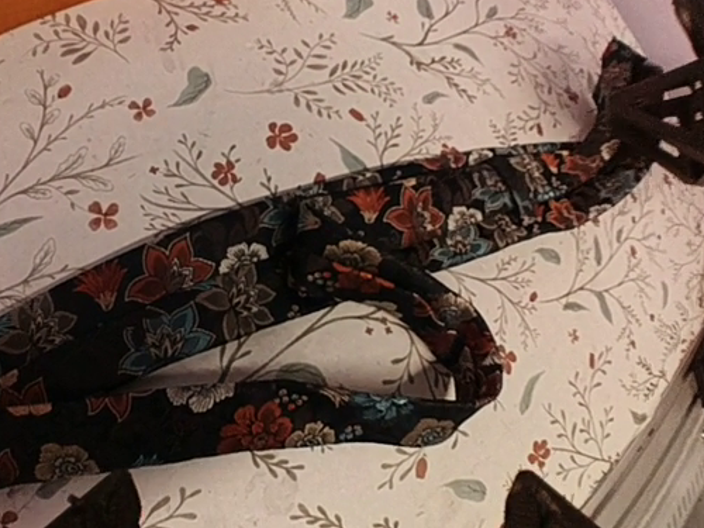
Report the depth value at the spot at pixel x=251, y=430.
[A] 0.12m [B] 0.26m [C] 0.39m [D] 0.18m
=> [D] 0.18m
I'd like the distance from the camera to the spot at pixel x=2, y=414.
[A] 0.19m [B] 0.13m
=> [B] 0.13m
Estimate the distance between the camera and the spot at pixel x=144, y=147.
[A] 0.19m [B] 0.10m [C] 0.39m
=> [A] 0.19m
How far into the scene is the spot at pixel x=349, y=382, counting from the camera?
[A] 0.32m [B] 0.21m
=> [B] 0.21m
Where along the depth axis is the spot at pixel x=654, y=403, counting from the camera?
[A] 0.64m [B] 0.32m
=> [B] 0.32m
Camera distance of the spot at pixel x=352, y=527?
[A] 0.09m [B] 0.42m [C] 0.19m [D] 0.90m
=> [C] 0.19m
How far is the spot at pixel x=293, y=154 from me, looking through this camera?
[A] 0.77m [B] 0.23m [C] 0.12m [D] 0.42m
=> [B] 0.23m
